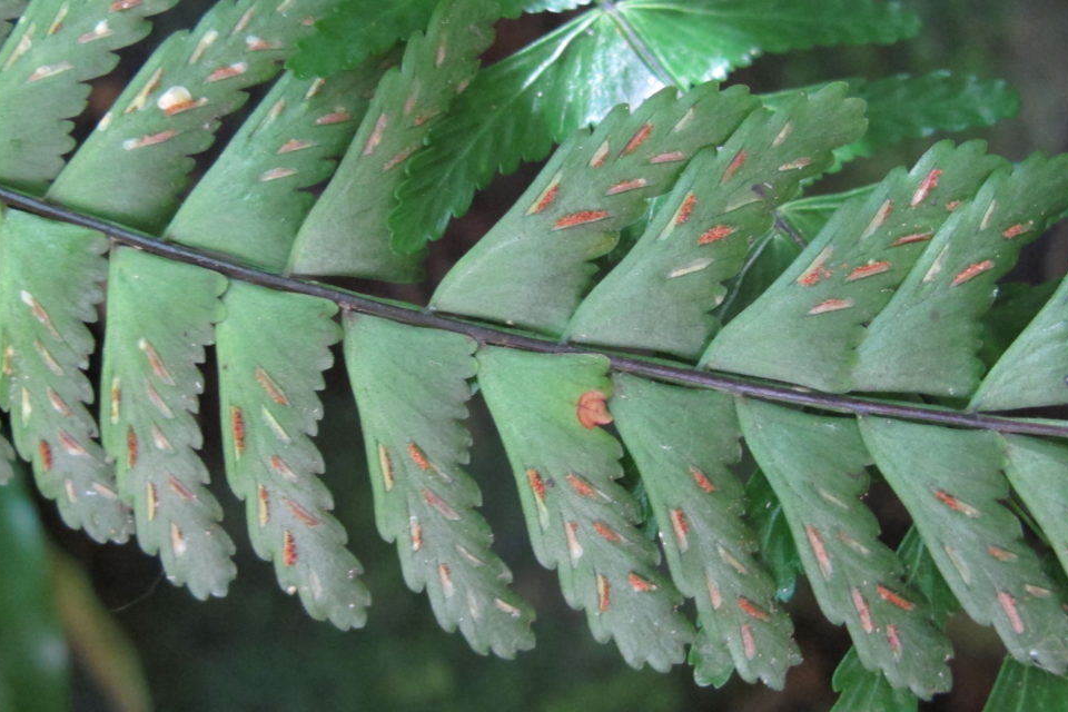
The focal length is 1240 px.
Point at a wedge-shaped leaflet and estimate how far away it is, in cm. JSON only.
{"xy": [283, 445], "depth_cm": 8.7}
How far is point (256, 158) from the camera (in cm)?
8.9
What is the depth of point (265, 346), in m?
0.09
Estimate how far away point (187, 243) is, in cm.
9.0
